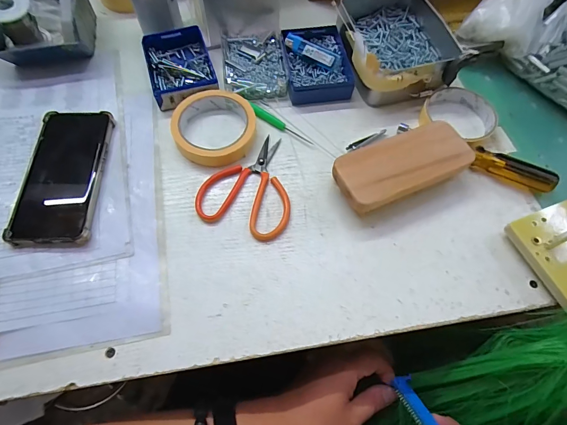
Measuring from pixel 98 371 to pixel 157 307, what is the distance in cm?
7.0

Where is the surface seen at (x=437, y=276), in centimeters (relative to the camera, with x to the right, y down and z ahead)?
(15.0, 6.2, 33.2)

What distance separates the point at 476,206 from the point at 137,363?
37.3 cm

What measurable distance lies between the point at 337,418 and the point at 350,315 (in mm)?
110

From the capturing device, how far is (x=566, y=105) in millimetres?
420

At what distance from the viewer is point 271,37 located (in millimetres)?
456

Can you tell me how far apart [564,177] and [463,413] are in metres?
0.278

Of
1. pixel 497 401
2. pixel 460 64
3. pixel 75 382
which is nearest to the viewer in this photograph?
pixel 75 382

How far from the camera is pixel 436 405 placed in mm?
356

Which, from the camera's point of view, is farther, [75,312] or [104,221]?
[104,221]

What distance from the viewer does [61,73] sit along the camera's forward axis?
0.427 metres

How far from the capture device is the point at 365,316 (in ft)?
1.023

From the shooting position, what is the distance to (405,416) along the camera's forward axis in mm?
353

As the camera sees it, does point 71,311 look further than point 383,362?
No

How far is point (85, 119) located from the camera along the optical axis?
38.5 cm

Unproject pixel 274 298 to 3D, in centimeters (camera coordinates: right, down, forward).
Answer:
(-0.9, 8.1, 31.5)

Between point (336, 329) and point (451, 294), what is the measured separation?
0.382 ft

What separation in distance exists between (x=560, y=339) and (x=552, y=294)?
0.041m

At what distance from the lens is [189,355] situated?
0.292 metres

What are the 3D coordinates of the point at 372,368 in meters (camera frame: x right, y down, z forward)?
(0.094, 0.166, 0.360)

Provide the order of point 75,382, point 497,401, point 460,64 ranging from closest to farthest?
point 75,382 → point 497,401 → point 460,64

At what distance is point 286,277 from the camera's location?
12.83 inches

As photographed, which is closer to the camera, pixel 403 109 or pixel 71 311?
pixel 71 311
